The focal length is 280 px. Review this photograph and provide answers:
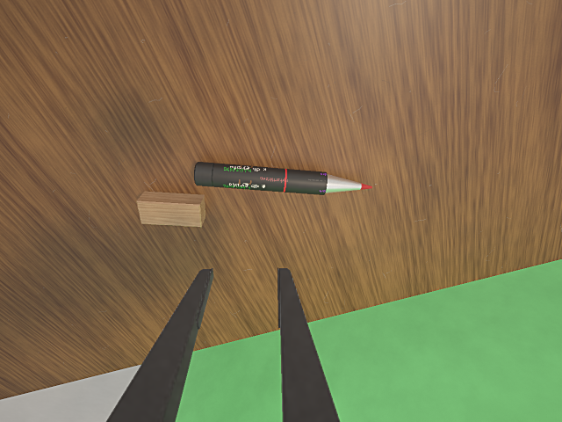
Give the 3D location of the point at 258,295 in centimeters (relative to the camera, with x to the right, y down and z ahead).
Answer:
(-2.4, 9.0, 29.7)

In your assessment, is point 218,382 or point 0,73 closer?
point 0,73

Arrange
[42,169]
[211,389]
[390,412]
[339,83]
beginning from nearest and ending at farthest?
[339,83] → [42,169] → [390,412] → [211,389]

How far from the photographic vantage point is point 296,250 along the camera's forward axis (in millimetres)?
267

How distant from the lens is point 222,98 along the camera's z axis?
0.196m

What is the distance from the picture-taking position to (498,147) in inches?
8.71

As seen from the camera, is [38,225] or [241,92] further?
[38,225]

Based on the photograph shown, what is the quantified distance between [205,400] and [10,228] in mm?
569

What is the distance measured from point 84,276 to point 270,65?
0.855 feet

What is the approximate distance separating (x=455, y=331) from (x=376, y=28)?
2.021ft

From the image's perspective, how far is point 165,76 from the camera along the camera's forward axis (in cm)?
18.8

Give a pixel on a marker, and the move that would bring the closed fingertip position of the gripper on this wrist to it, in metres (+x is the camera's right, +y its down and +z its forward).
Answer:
(271, 179), offset (0.009, -0.050, 0.084)

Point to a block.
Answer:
[171, 208]

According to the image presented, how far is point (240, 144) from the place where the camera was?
213 millimetres

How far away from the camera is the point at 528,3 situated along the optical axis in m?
0.174

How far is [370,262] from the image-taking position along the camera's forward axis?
0.278m

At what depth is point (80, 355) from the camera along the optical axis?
1.114 ft

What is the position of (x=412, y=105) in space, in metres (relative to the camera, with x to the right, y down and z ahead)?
(0.095, -0.076, 0.203)

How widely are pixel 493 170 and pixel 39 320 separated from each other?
470mm
